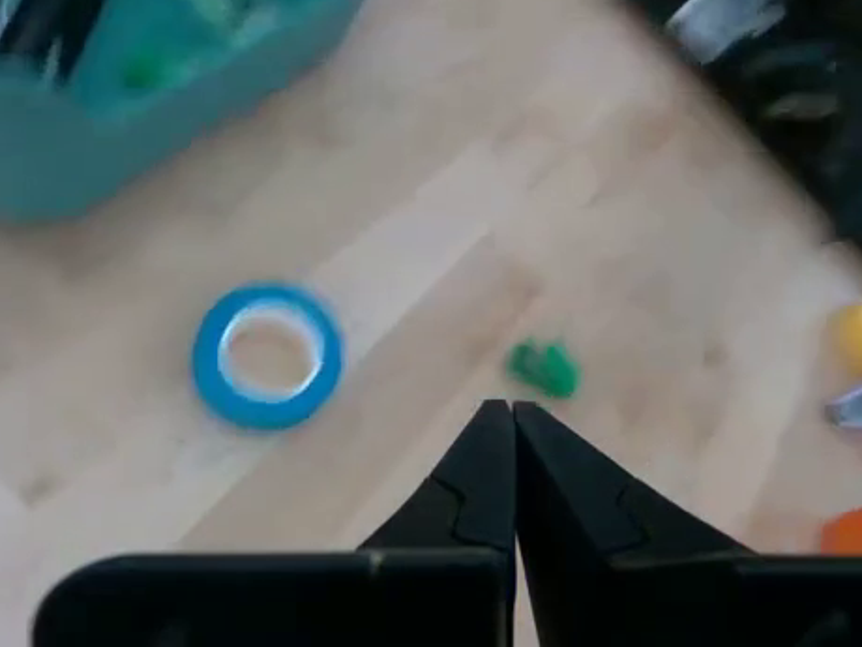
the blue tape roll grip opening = 6.3 centimetres
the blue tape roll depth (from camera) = 24.9 centimetres
